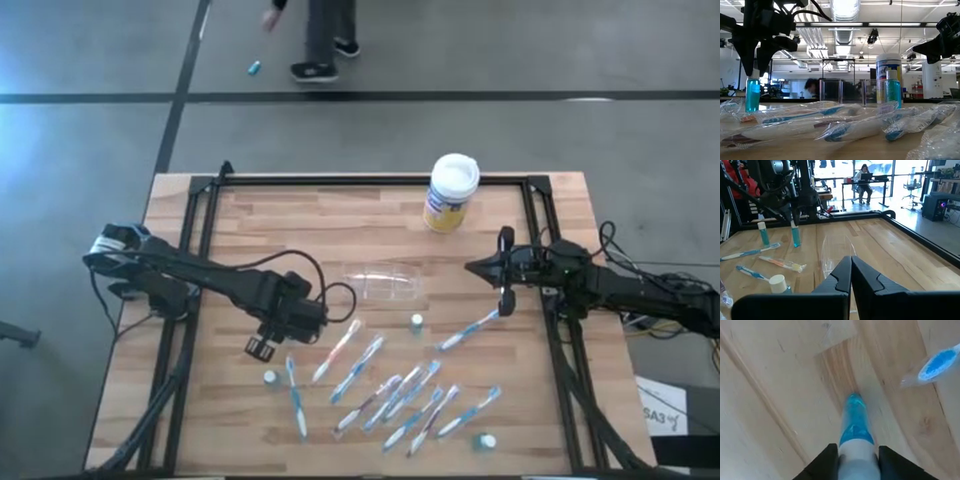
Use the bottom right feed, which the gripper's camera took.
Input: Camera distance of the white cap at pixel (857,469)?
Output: 0.092 m.
